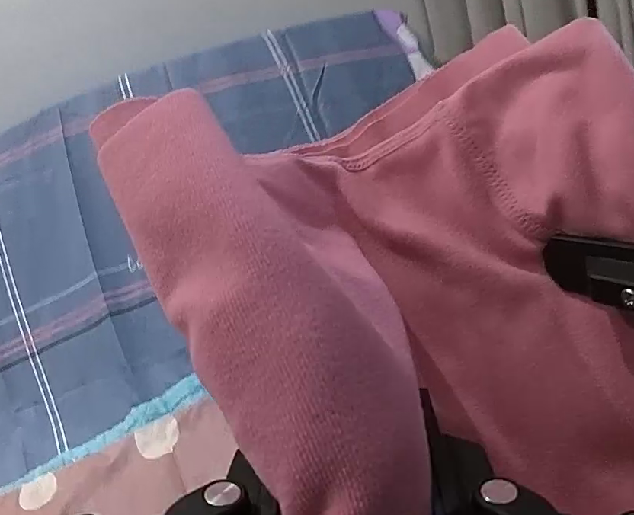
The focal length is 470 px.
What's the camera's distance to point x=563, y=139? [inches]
5.3 inches
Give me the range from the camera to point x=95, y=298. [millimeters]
692 millimeters
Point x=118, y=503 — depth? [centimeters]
46.3 centimeters
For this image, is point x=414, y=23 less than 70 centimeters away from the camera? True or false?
false
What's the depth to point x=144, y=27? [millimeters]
881 millimeters
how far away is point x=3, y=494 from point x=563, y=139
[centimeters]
73.3 centimeters
